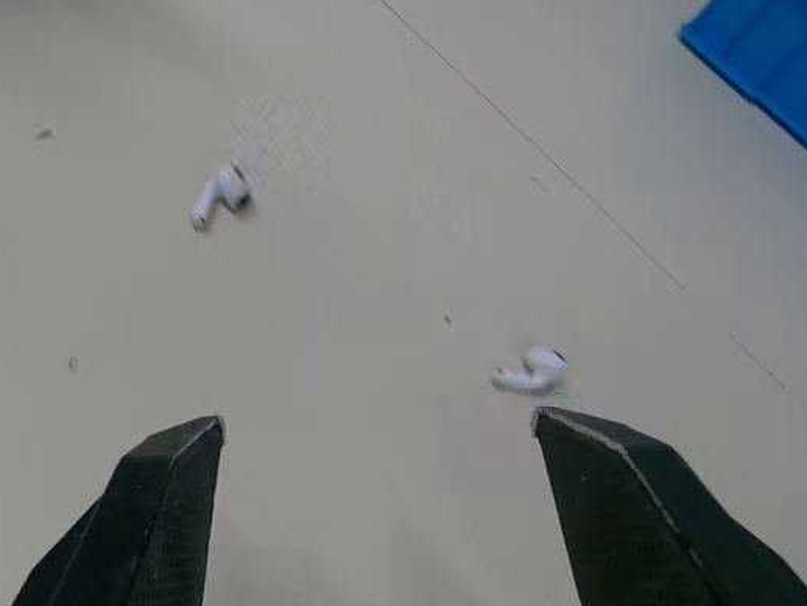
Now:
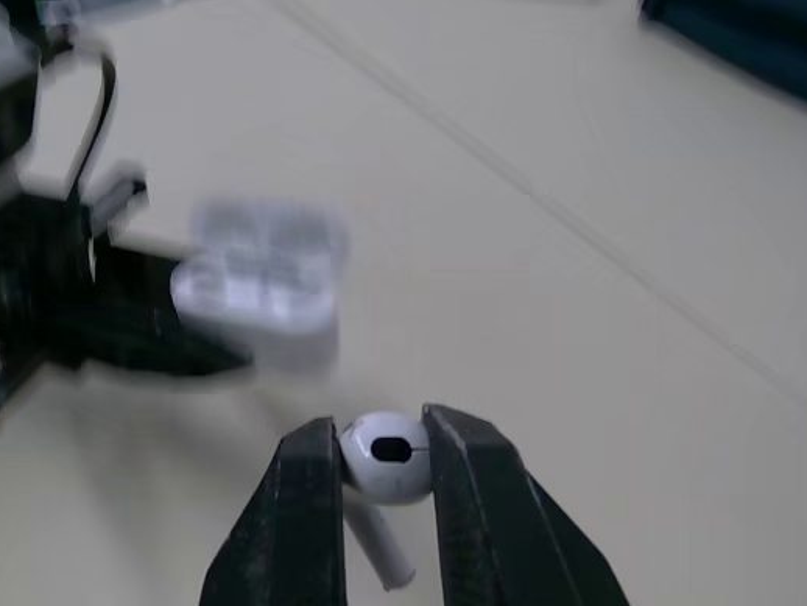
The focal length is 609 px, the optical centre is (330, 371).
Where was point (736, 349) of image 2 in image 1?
[427, 36]
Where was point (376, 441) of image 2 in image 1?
moved
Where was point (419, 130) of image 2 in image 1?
out of view
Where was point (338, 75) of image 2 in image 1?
out of view
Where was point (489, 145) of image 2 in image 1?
out of view
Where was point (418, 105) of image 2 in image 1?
out of view
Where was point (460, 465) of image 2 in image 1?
on the gripper
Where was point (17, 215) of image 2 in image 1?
out of view
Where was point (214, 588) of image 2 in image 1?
on the gripper
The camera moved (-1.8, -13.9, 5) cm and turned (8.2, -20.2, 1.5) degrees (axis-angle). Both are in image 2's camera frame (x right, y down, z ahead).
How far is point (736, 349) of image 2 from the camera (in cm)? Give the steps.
Match in image 1: (427, 36)
Lens distortion: small
Corrected for the turn = (427, 36) rotated by (-8.2, 20.2, -1.5) degrees = (646, 104)
Parallax in y = 104 − 349 = -245 px
Pixels from centre = 104 − 371 = -267 px
Depth = (focal length × move down − pixels from centre × move ahead) / parallax = (609 × (-13.9) − (-267) × 5) / (-245) = (-8465.1 − (-1335)) / (-245) = -7130.1 / (-245) = 29.1 cm
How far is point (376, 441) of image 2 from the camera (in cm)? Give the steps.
Match in image 1: it moved, so can't triangulate
Estimated depth ≈ 9.5 cm
